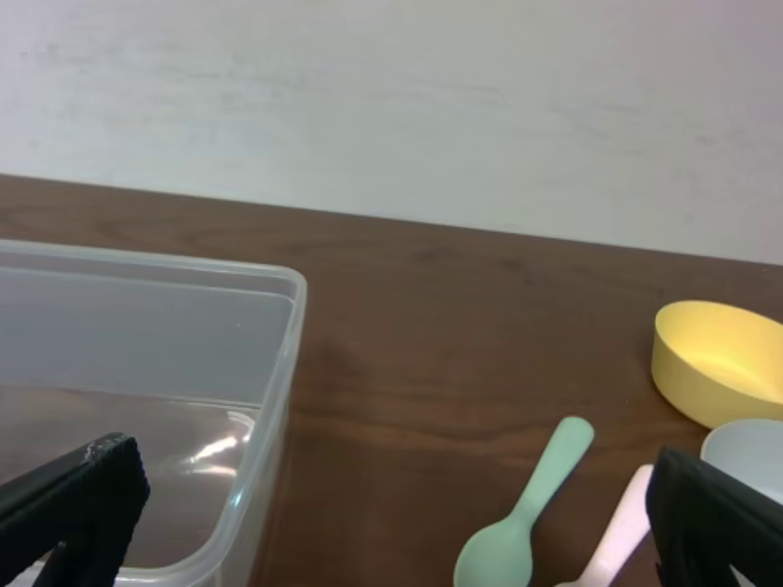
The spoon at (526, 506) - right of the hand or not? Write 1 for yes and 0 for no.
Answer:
1
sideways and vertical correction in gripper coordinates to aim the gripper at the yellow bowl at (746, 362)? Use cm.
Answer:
Right by 27.9 cm and down by 15.1 cm.
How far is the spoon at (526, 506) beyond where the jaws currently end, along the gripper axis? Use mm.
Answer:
142 mm.
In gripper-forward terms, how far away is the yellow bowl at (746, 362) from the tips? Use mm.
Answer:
282 mm.
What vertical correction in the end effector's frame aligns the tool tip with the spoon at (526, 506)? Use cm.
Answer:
Down by 15.5 cm.
